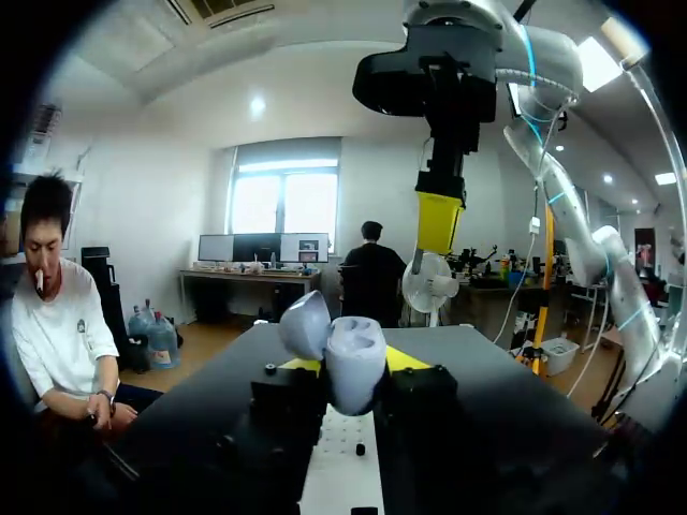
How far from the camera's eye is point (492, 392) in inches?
11.26

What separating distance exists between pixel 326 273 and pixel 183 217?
2.027 meters

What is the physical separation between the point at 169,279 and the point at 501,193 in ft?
14.942

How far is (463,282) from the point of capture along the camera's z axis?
1.594 metres

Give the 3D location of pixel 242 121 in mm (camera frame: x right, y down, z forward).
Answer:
(-1353, -1709, 2112)

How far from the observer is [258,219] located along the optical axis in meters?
2.940

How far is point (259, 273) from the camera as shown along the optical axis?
7.146 feet

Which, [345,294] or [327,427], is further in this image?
[345,294]

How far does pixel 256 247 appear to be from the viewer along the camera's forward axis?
253.8cm

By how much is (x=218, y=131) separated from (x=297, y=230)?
1.801 metres

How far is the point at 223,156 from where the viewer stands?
2775mm

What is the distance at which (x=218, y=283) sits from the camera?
272.3cm

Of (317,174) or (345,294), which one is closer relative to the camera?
(345,294)

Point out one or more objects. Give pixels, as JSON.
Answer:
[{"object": "case", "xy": [344, 359]}]

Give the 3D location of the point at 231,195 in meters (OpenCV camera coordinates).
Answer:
(-1.795, -0.978, 2.878)

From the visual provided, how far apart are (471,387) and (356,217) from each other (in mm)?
2614

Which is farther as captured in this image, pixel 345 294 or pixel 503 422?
pixel 345 294

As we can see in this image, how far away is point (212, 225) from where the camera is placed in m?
2.812
